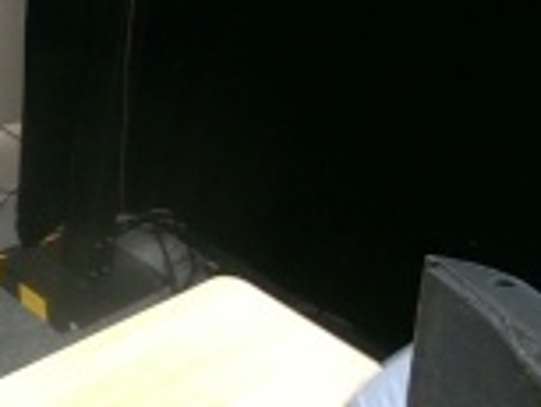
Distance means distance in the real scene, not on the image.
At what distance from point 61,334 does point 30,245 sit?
233 mm

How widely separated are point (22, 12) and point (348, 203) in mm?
878

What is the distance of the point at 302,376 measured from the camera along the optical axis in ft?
2.016

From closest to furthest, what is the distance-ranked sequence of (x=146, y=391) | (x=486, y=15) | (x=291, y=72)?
(x=146, y=391), (x=486, y=15), (x=291, y=72)

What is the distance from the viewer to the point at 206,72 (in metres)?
1.548

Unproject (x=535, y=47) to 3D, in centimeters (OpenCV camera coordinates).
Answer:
(36.1, -21.4, 117.9)

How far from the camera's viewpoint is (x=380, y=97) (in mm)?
1341

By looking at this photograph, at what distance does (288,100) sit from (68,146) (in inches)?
18.40

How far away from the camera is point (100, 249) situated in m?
1.686

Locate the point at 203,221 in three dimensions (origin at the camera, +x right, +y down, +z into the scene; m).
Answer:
(-0.149, 0.039, 1.660)

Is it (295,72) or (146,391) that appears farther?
(295,72)

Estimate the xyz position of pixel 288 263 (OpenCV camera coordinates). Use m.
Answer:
(0.029, 0.121, 1.544)

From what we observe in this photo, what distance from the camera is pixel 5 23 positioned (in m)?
1.701

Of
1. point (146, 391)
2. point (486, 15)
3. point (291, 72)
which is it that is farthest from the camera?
point (291, 72)

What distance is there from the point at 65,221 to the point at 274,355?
1127 millimetres

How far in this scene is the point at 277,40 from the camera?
1.434m

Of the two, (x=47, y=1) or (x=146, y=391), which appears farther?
(x=47, y=1)

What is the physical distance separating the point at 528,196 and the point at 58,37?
2.810 ft

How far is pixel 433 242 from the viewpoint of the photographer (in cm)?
134.5

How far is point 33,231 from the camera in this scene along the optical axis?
1.642m

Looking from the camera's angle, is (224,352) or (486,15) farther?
(486,15)

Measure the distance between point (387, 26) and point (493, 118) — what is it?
0.732 feet

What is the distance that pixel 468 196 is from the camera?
1.291 meters
